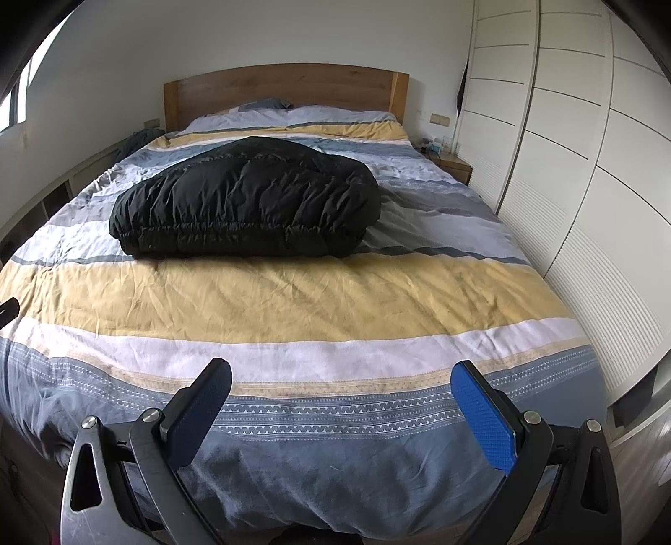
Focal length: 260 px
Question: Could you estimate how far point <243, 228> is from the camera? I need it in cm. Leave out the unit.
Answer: 36.9

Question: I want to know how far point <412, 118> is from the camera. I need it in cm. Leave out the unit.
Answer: 172.3

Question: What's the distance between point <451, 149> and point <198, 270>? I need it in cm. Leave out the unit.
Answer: 217.2

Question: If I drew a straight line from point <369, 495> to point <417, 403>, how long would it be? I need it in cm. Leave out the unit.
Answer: 11.7

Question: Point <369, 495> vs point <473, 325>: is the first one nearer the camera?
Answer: yes

